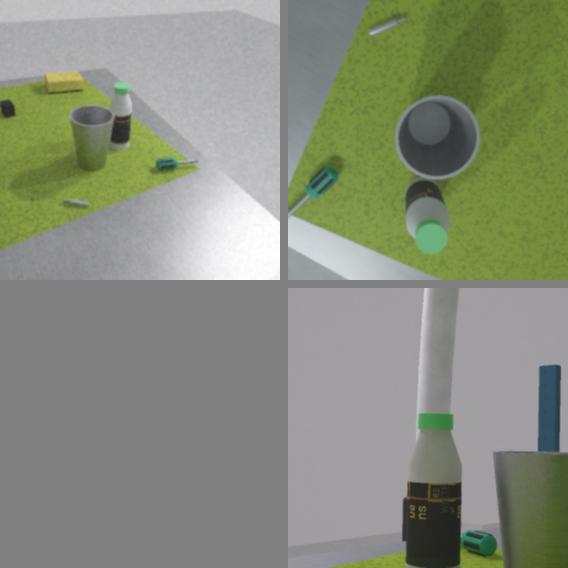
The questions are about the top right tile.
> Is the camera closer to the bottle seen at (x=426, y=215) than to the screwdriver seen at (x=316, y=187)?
yes
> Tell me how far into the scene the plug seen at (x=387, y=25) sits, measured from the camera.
46.4 centimeters
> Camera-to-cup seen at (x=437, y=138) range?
49.6 centimeters
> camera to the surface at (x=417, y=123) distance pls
49.1 centimeters
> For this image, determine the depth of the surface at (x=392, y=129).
49.4 centimeters
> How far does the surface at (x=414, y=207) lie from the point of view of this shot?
41.1 centimeters
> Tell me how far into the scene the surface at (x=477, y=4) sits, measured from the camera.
47.7 centimeters
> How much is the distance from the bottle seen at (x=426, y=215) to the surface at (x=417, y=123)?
13.7 centimeters
